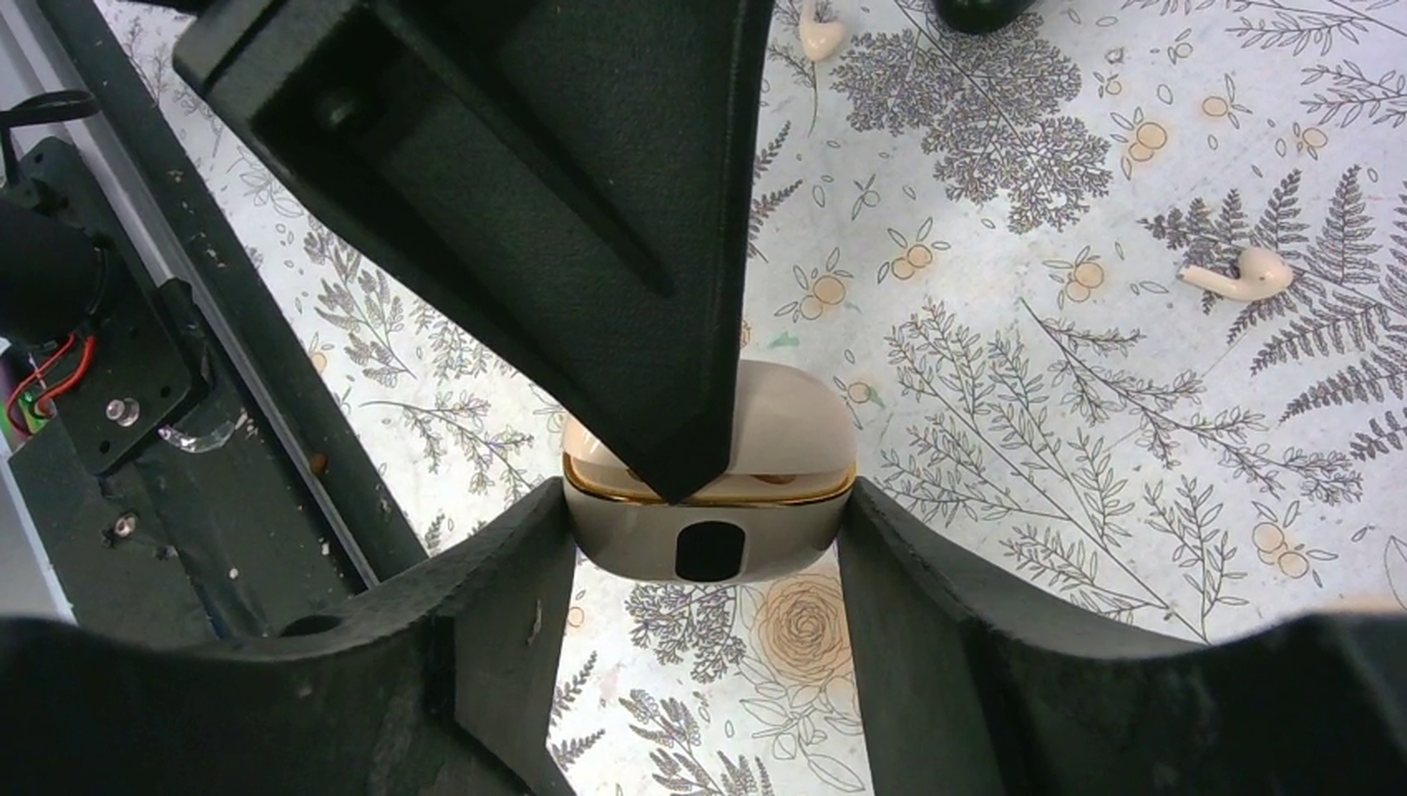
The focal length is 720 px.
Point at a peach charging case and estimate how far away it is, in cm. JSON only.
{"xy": [754, 526], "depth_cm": 12.5}
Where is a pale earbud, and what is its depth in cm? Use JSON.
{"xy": [1268, 274], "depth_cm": 23.7}
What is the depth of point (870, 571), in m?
0.115
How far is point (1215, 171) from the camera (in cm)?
25.9
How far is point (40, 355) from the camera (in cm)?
36.0
